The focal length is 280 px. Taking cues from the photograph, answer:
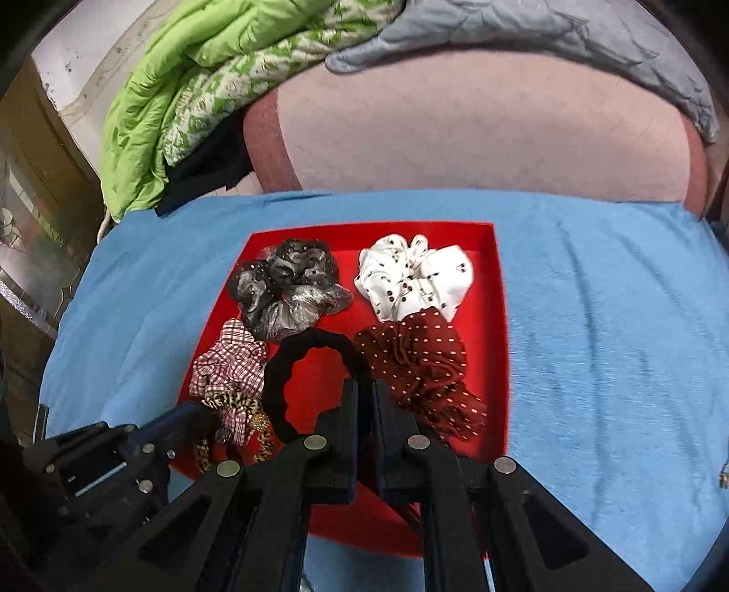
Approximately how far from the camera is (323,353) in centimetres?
21.5

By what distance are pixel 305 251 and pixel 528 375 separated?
193 millimetres

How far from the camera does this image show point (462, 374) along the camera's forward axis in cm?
15.5

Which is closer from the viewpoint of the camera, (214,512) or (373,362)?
(214,512)

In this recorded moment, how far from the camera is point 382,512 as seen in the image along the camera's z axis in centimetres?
14.2

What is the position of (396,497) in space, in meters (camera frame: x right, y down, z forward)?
(0.010, 0.049, 0.063)

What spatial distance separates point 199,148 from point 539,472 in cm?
61.4

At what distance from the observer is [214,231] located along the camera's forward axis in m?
0.359

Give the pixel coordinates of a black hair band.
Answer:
(313, 342)

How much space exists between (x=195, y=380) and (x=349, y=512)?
15.0cm

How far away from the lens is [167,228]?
0.396 metres

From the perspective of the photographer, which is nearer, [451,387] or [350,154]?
[451,387]

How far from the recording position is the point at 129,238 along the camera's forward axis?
40.6 cm

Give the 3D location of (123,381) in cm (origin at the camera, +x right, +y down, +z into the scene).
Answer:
(-29.3, 8.4, 24.8)

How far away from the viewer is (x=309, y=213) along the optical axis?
1.116 feet

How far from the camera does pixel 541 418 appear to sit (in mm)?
151

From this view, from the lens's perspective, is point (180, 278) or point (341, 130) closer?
point (341, 130)

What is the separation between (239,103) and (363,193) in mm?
241
